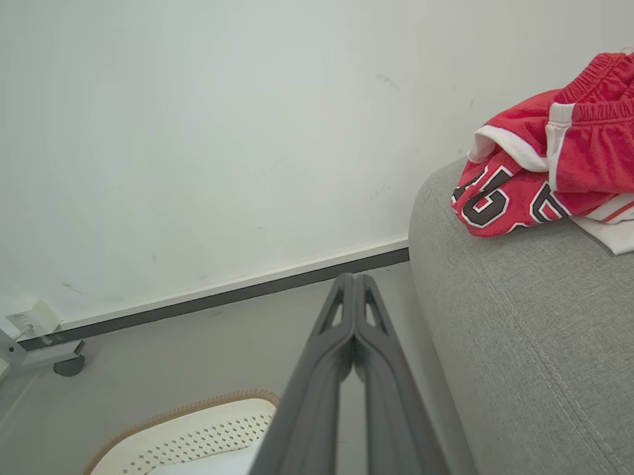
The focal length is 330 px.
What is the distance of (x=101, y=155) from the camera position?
28.51 inches

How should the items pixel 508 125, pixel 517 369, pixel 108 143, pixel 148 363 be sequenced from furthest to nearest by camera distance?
pixel 148 363 → pixel 108 143 → pixel 508 125 → pixel 517 369

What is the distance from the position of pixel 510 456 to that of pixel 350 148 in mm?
599

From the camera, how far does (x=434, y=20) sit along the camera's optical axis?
0.56m

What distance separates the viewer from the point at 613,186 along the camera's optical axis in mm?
202

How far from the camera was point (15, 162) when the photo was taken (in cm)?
74.0

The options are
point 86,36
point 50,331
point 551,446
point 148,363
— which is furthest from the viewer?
point 50,331

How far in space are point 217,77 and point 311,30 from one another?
19.0cm

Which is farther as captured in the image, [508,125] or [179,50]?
[179,50]

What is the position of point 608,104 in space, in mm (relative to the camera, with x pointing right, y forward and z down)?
(201, 204, -94)

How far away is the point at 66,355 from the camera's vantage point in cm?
83.2

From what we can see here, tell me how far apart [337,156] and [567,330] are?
569 mm

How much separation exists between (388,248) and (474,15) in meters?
0.49

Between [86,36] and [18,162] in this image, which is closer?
[86,36]

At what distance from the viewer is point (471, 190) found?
272 mm

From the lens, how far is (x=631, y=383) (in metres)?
0.15

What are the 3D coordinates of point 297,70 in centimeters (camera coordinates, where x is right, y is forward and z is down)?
(-3.5, 62.2, -30.4)

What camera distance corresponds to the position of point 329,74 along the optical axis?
24.46 inches

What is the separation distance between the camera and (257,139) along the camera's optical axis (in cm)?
69.0

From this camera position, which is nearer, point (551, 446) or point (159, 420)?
point (551, 446)

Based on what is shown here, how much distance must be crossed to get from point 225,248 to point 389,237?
40.0 centimetres

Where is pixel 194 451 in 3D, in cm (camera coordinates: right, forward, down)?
(-19.3, 50.4, 33.6)

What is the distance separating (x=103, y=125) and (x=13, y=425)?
73.8cm
